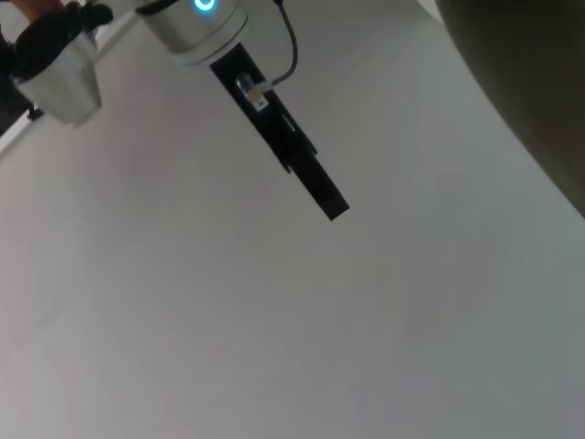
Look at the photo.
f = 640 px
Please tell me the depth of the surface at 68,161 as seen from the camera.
64.0 centimetres

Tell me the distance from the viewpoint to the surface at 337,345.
53.6 centimetres

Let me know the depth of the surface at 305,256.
55.7 centimetres

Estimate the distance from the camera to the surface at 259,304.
56.0 centimetres

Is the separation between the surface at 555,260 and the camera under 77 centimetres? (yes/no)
Yes

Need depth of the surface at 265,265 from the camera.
56.5 centimetres

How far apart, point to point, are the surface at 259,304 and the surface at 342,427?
12.3 centimetres

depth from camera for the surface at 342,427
52.4 centimetres

